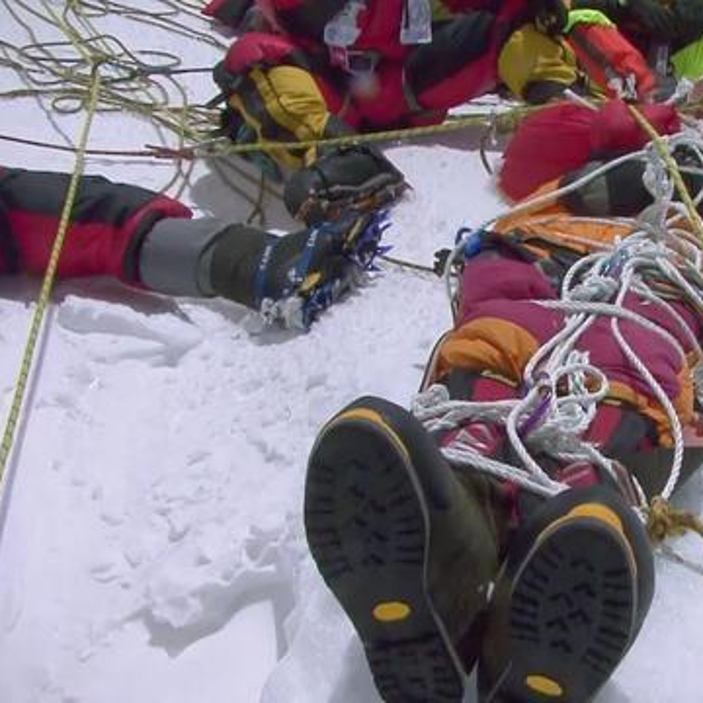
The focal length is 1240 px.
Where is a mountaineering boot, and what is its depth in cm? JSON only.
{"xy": [260, 264], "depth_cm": 205.6}
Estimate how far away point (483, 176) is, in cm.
264.2
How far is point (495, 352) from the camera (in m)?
1.670
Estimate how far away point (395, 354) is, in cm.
202.2
